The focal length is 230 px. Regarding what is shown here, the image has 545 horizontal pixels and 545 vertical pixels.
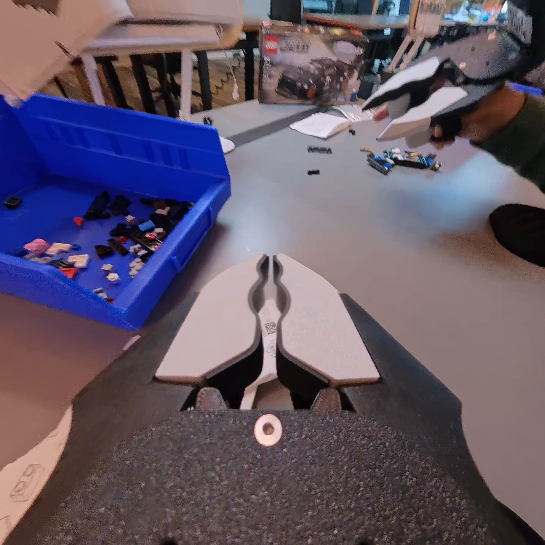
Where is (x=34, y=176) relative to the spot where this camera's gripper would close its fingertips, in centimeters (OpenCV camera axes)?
(-33.3, -12.6, 17.8)

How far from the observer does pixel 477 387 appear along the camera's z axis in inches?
7.67

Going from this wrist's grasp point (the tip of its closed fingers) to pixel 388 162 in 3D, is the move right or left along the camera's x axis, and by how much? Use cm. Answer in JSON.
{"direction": "right", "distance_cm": 22.2}

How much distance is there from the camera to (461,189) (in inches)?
16.20

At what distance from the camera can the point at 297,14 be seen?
10.351 feet

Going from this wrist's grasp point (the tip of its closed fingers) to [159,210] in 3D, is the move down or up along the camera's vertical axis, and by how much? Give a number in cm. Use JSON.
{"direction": "up", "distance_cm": 7.2}

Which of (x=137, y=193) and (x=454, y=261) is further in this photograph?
(x=137, y=193)

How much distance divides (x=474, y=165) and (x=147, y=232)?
0.633 metres

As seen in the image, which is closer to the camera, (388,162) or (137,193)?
(137,193)

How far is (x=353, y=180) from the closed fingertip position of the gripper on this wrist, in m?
0.335

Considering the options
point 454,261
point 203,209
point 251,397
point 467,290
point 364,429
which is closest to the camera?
point 364,429

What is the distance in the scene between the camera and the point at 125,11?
227mm

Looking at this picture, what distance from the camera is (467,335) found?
8.90 inches

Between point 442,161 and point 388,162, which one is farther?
point 442,161

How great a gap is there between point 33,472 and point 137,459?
0.580 ft

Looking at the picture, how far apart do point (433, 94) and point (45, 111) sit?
46.5 cm

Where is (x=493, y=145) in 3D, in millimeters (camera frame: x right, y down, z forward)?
(295, -170, 305)

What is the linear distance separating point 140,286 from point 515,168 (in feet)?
1.581

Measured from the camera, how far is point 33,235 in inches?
10.39

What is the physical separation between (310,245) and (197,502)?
0.885 feet

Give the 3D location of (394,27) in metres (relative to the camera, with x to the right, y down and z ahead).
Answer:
(1.460, -2.915, 2.726)

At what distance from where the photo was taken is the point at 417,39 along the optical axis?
987 millimetres

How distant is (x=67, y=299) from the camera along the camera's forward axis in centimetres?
16.2

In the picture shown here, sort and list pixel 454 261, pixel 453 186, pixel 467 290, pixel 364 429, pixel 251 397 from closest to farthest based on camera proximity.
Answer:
pixel 364 429, pixel 251 397, pixel 467 290, pixel 454 261, pixel 453 186

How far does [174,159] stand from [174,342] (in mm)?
281

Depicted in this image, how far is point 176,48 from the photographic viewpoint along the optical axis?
1.018ft

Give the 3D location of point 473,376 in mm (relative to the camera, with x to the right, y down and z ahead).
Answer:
(177, 91, 201)
